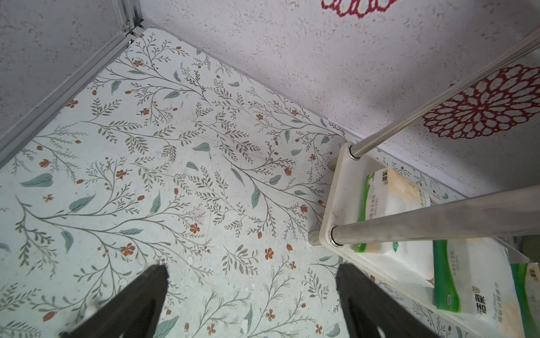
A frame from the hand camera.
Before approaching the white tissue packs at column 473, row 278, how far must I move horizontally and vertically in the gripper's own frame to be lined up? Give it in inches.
Right 12.2 inches; down 6.5 inches.
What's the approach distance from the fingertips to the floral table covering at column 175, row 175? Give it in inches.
8.3 inches.
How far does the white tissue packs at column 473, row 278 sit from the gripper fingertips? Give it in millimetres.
368 millimetres.
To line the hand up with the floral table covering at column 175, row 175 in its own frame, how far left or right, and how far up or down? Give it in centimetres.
Left 13.4 centimetres; down 6.3 centimetres.
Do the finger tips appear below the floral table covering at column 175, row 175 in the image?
Yes.
